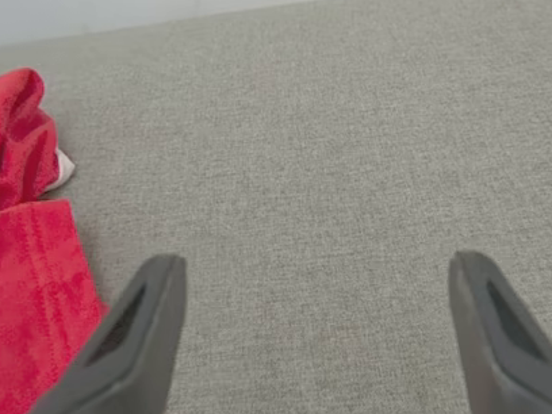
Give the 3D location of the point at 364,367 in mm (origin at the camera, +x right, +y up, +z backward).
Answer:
(30, -54, -223)

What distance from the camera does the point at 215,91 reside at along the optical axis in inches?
14.06

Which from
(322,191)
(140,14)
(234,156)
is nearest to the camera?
(322,191)

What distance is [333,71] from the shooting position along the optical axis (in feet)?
1.167

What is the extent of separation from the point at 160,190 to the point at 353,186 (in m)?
0.086

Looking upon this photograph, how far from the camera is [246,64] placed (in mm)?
375

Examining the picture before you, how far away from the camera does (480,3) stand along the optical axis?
402 mm

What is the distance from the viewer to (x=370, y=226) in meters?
0.265

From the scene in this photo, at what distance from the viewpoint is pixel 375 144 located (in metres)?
0.302

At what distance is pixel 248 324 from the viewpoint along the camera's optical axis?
24.1cm

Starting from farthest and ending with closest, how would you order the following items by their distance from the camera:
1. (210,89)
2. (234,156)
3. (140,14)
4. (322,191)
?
(140,14) > (210,89) > (234,156) > (322,191)

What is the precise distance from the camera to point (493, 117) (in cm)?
30.6

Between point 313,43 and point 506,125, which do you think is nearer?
point 506,125

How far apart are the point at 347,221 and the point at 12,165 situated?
0.138m

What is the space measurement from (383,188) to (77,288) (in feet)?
0.416

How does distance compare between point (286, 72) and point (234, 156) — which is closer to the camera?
point (234, 156)

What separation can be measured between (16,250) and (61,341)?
0.040 metres

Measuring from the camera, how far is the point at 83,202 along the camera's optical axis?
0.299 meters

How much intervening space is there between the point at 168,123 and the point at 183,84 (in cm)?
4.0

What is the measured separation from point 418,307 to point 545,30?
8.40 inches

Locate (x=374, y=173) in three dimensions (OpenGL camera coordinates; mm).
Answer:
(42, 14, -286)

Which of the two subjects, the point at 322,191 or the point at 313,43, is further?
the point at 313,43

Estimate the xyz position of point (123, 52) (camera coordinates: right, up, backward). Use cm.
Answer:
(-9.5, 9.6, -42.1)
